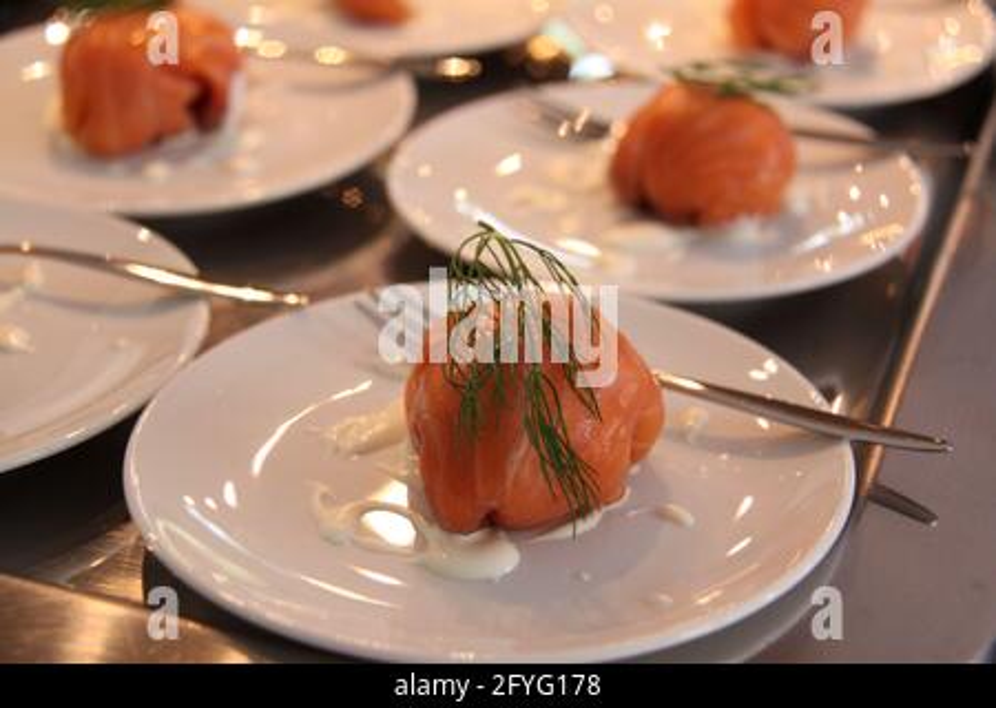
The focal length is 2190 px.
In camera coordinates, the round white plate near (536,611) has a depth of 59 centimetres.
As the crow flies, the round white plate near (536,611) to the blurred plate in background near (645,246) is 23 centimetres.
The direct distance between the spot at (60,587) and the silver fork near (780,414) works out to 22 centimetres.
